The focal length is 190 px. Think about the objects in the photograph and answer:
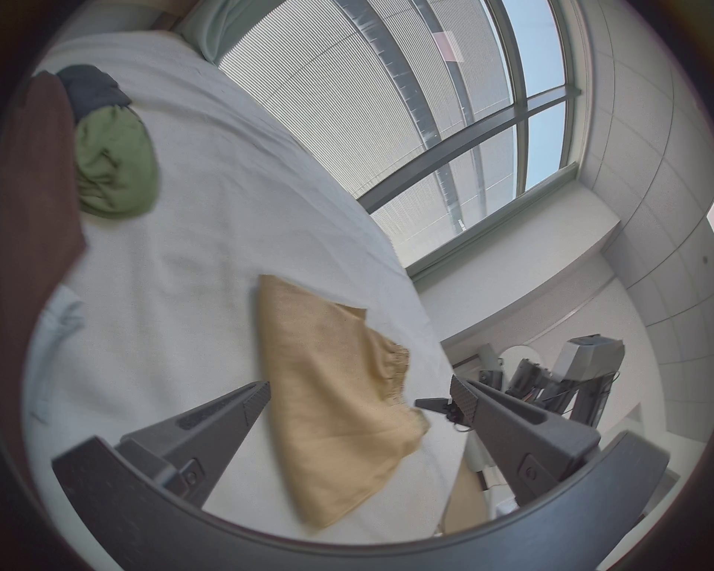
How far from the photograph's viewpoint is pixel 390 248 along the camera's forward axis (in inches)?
52.30

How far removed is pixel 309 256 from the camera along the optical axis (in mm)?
340

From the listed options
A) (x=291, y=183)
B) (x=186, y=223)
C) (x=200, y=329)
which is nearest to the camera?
(x=200, y=329)

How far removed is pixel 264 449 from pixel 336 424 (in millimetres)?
67

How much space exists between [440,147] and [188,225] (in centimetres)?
161.6

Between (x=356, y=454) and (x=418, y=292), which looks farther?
(x=418, y=292)

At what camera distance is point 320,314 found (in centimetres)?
22.6

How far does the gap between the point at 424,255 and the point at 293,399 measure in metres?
2.110

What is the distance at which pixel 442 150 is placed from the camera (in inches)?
45.63

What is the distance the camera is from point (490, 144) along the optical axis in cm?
114.1

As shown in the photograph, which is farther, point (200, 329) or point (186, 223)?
point (186, 223)

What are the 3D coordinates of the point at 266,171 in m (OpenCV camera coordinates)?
(-0.197, -0.250, 0.358)

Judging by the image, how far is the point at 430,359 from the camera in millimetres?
665

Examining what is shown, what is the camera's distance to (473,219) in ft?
5.850

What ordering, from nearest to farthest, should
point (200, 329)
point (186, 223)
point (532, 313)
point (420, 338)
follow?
point (200, 329), point (186, 223), point (420, 338), point (532, 313)

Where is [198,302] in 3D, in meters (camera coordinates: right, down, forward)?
(-0.139, 0.014, 0.140)

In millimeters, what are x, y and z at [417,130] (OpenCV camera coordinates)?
(418, -1082, 1074)

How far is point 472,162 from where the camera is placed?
4.122 feet

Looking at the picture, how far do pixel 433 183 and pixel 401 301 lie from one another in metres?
1.160

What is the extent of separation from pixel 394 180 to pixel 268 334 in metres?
1.471

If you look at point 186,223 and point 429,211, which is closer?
point 186,223

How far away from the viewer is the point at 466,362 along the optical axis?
2.135m

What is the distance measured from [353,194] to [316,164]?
621mm
